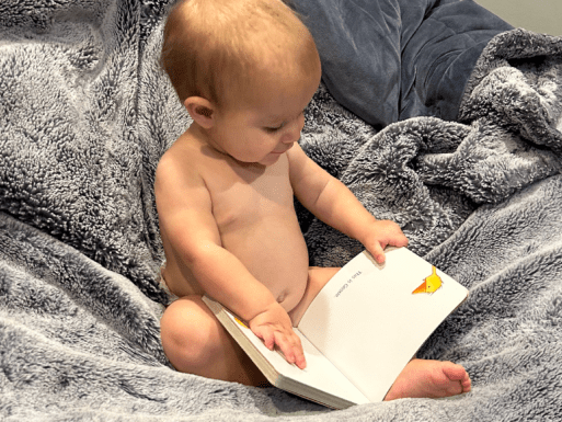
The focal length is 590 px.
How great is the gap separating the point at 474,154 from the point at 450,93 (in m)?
0.16

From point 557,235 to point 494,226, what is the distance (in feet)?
0.27

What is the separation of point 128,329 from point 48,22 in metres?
0.43

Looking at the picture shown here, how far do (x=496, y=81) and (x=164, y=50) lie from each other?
49cm

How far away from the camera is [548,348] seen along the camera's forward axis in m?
0.65

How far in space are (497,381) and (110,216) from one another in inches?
19.8

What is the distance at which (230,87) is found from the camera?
61 cm

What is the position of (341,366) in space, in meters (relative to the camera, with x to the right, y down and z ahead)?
(0.07, 0.18, 0.69)

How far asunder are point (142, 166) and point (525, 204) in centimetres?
53

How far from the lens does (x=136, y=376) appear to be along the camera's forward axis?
61 cm

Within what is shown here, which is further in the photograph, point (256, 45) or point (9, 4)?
point (9, 4)

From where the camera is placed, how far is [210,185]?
0.71 m

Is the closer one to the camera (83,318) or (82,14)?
(83,318)

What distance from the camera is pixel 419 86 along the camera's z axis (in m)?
1.00

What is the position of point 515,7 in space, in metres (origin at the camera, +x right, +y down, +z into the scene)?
(0.57, -0.50, 1.44)

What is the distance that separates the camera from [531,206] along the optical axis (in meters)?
0.81

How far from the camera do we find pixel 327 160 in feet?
2.91

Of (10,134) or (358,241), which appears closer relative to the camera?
(10,134)

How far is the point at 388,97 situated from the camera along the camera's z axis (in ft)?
3.06

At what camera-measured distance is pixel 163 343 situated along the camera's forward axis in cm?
68

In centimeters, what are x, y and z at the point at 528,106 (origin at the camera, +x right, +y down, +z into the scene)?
(34, -14, 82)
